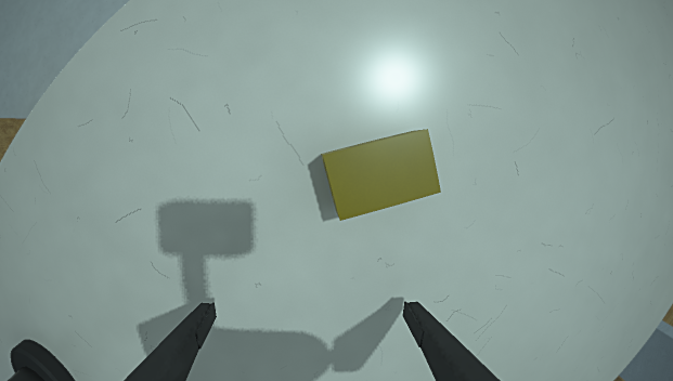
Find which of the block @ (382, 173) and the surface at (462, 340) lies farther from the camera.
The surface at (462, 340).
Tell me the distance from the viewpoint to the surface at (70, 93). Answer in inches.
5.1 in.
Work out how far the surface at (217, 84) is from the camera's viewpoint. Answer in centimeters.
14.1 cm.
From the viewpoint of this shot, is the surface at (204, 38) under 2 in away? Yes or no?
No.
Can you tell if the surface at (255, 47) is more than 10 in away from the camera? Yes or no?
No.
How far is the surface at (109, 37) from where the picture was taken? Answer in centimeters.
12.8 cm.
